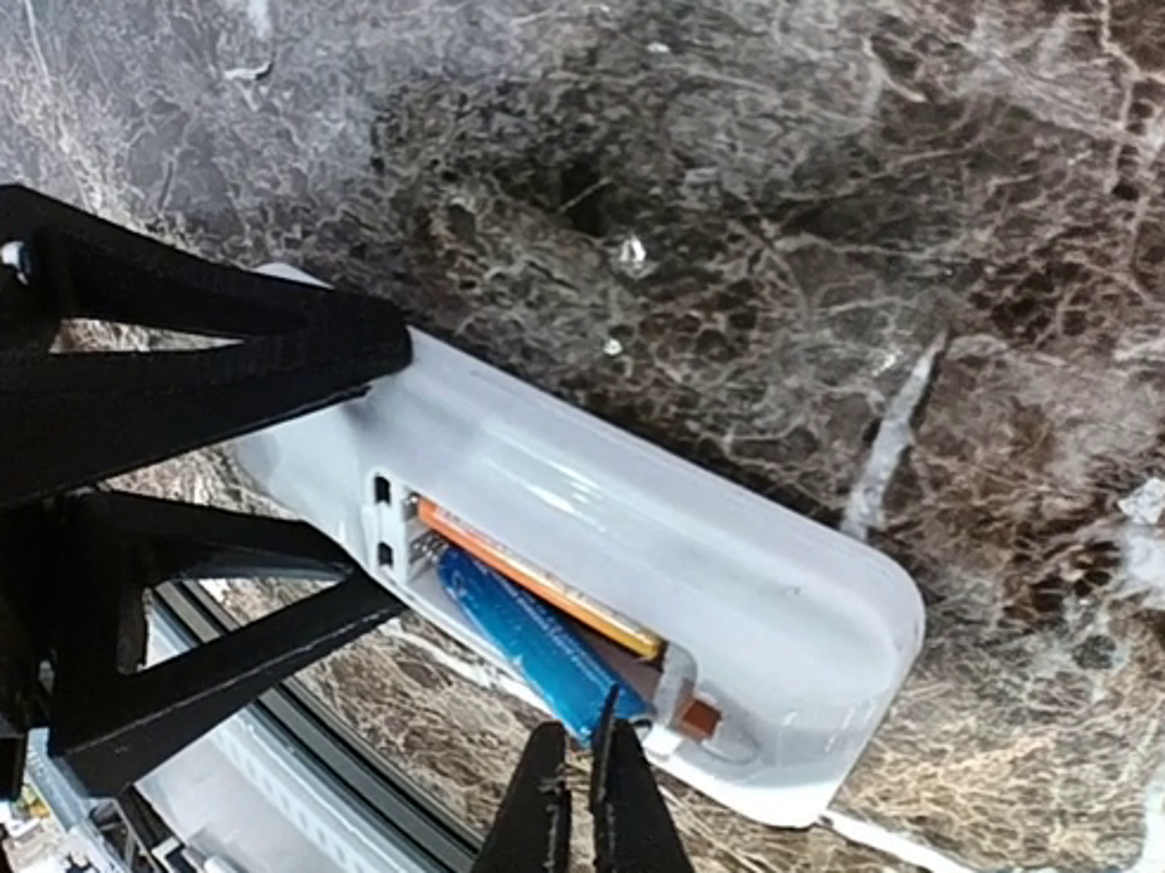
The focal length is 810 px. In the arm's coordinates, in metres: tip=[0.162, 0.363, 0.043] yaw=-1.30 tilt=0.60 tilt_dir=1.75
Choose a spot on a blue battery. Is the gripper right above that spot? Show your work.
Blue battery: at (530, 644)
Spot straight below the gripper: (615, 716)
Error right in the picture ≈ -0.016 m
Error up in the picture ≈ 0.002 m
Picture right, in the arm's axes = (cos(yaw), sin(yaw)) = (cos(-1.30), sin(-1.30)) = (0.267, -0.964)
Picture up, in the arm's axes = (-sin(yaw), cos(yaw)) = (0.964, 0.267)
Move = error right × picture right + error up × picture up = -0.016 × (0.267, -0.964) + 0.002 × (0.964, 0.267) = (-0.002, 0.016) m
Target = tip + move = (0.162, 0.363) + (-0.002, 0.016) = (0.160, 0.379) m
Distance to move = √((-0.002)² + 0.016²) = 0.016 m
Lined up (within 0.02 m)? 0.016 < 0.02, so yes
